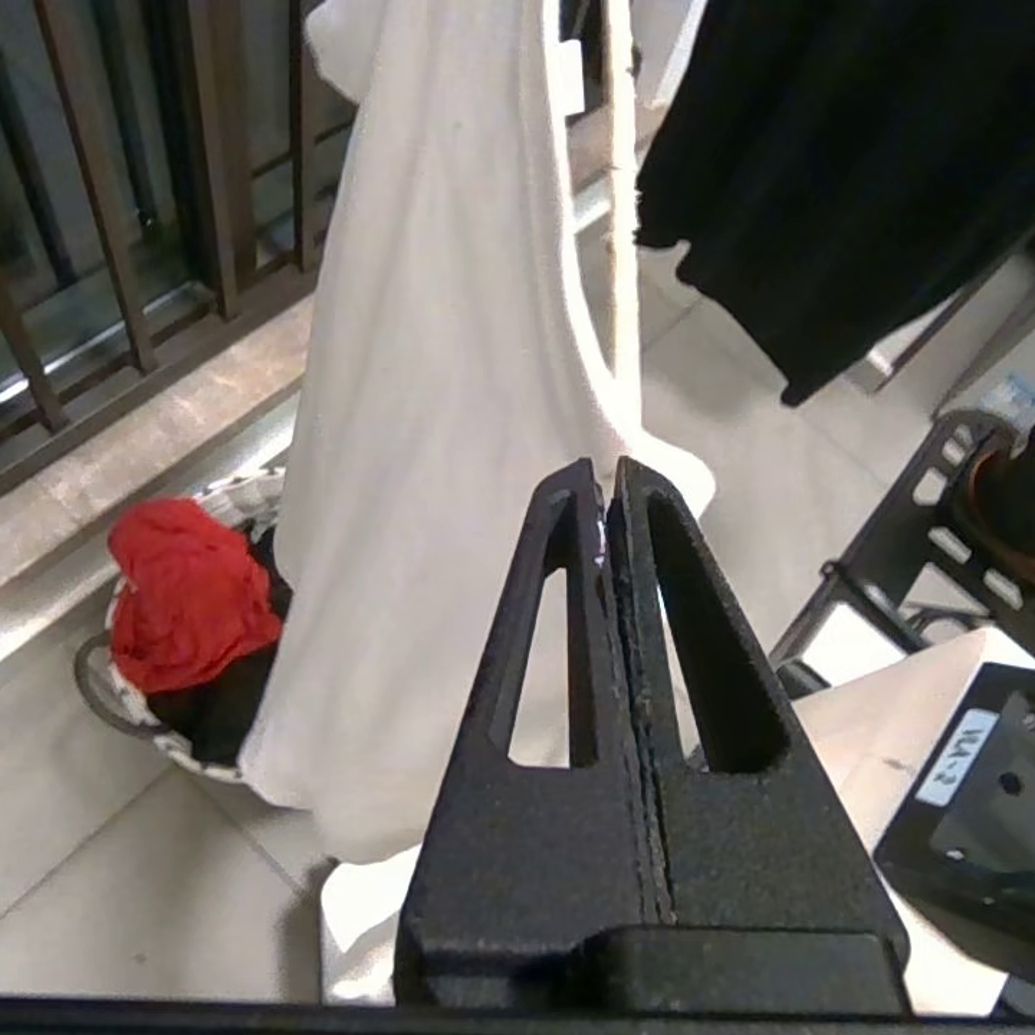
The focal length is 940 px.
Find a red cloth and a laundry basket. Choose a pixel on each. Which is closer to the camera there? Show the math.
Red cloth: pixel (196, 620), depth ~ 99.2 cm
Laundry basket: pixel (240, 498), depth ~ 109.5 cm
Comparison: 99.2 < 109.5
Closer: red cloth
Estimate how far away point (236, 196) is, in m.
1.068
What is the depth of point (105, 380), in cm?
110.8
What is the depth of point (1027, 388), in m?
1.611
